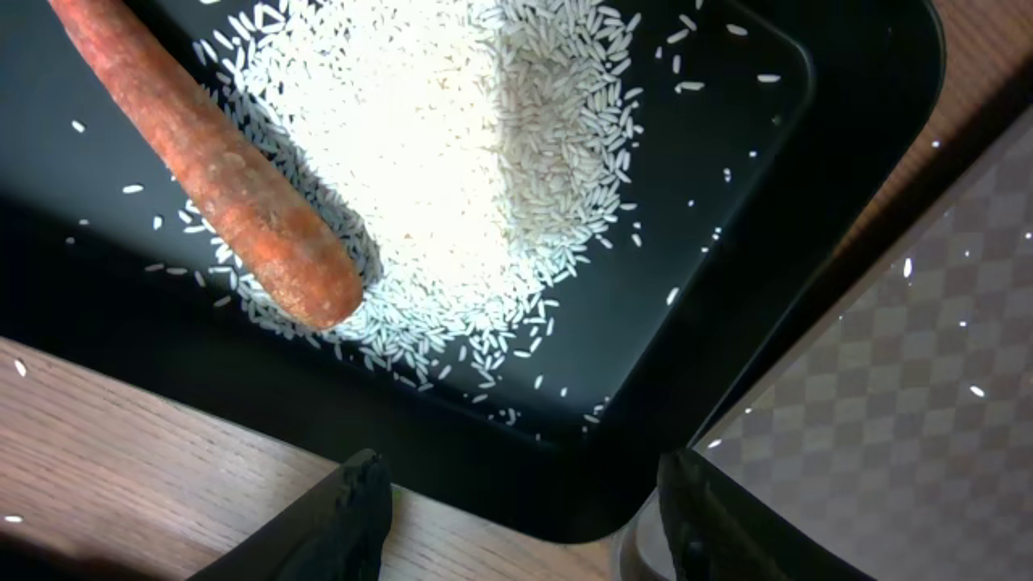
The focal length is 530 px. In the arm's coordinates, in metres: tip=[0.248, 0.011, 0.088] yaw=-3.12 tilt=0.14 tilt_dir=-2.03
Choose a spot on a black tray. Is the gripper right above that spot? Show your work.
Black tray: pixel (126, 323)
Going straight down, the gripper lands at: (501, 295)
Offset right in the image ≈ -0.120 m
Offset up in the image ≈ -0.002 m
Image right, in the arm's axes = (cos(yaw), sin(yaw)) = (cos(-3.12), sin(-3.12)) = (-1.000, -0.022)
Image up, in the arm's axes = (-sin(yaw), cos(yaw)) = (0.022, -1.000)
Move = offset right × image right + offset up × image up = -0.120 × (-1.000, -0.022) + (-0.002) × (0.022, -1.000) = (0.120, 0.005) m
New position = tip + move = (0.248, 0.011) + (0.120, 0.005) = (0.368, 0.016) m
Distance to move = √(0.120² + 0.005²) = 0.120 m
Lined up (within 0.02 m)? 0.120 ≥ 0.02, so no
